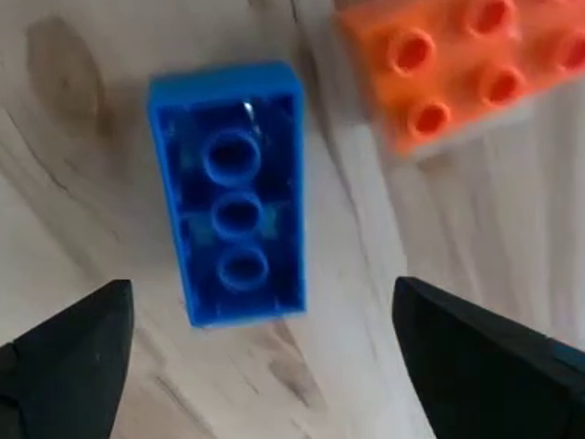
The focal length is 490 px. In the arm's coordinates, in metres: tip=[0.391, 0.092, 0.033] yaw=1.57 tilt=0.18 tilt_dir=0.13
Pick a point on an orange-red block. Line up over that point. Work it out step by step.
Orange-red block: at (509, 38)
Going straight down, the gripper lands at: (262, 254)
Error right in the picture ≈ 0.051 m
Error up in the picture ≈ 0.050 m
Picture right, in the arm's axes = (cos(yaw), sin(yaw)) = (cos(1.57), sin(1.57)) = (0.001, 1.000)
Picture up, in the arm's axes = (-sin(yaw), cos(yaw)) = (-1.000, 0.001)
Move = error right × picture right + error up × picture up = 0.051 × (0.001, 1.000) + 0.050 × (-1.000, 0.001) = (-0.050, 0.051) m
Goal = tip + move = (0.391, 0.092) + (-0.050, 0.051) = (0.341, 0.143) m
Distance to move = √((-0.050)² + 0.051²) = 0.071 m
Lined up before moving (within 0.02 m)? 0.071 ≥ 0.02, so no
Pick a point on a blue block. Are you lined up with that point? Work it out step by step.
Blue block: at (228, 193)
Going straight down, the gripper lands at: (262, 254)
Error right in the picture ≈ -0.009 m
Error up in the picture ≈ 0.017 m
Picture right, in the arm's axes = (cos(yaw), sin(yaw)) = (cos(1.57), sin(1.57)) = (0.001, 1.000)
Picture up, in the arm's axes = (-sin(yaw), cos(yaw)) = (-1.000, 0.001)
Move = error right × picture right + error up × picture up = -0.009 × (0.001, 1.000) + 0.017 × (-1.000, 0.001) = (-0.017, -0.009) m
Goal = tip + move = (0.391, 0.092) + (-0.017, -0.009) = (0.374, 0.083) m
Distance to move = √((-0.017)² + (-0.009)²) = 0.019 m
Lined up (within 0.02 m)? 0.019 < 0.02, so yes
